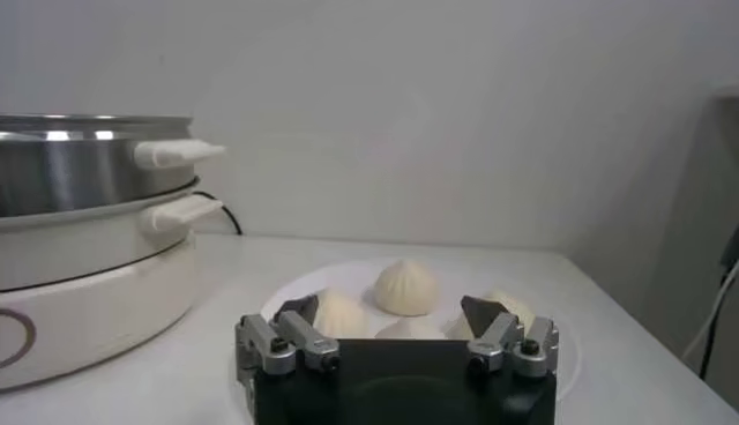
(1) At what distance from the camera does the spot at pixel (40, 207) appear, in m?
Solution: 0.282
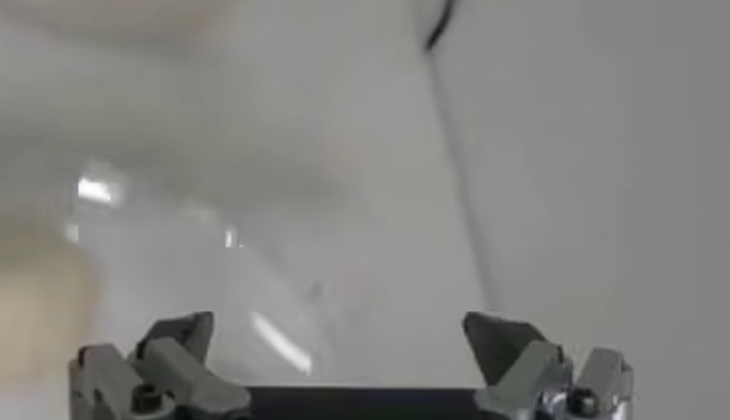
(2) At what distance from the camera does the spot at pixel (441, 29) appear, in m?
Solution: 0.519
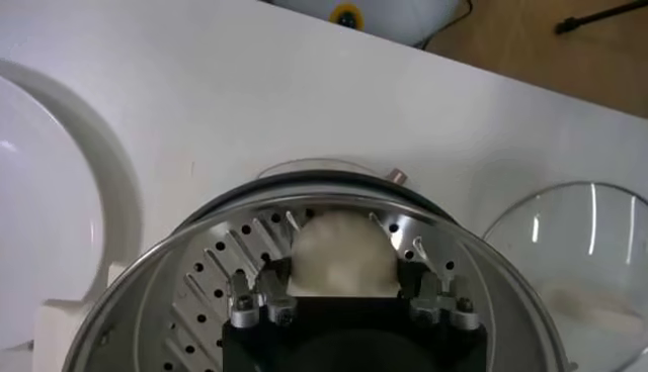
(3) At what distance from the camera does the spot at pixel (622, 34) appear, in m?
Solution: 1.144
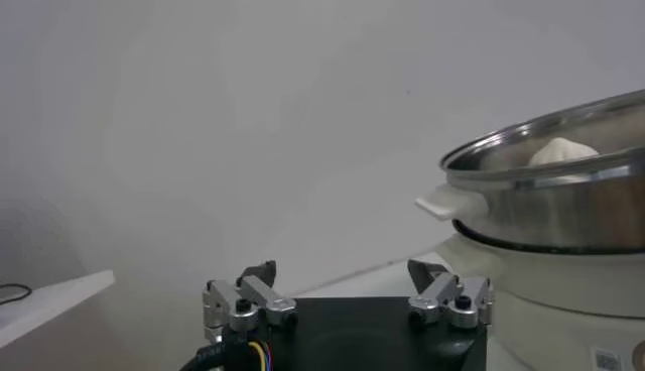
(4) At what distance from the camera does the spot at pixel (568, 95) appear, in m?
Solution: 0.643
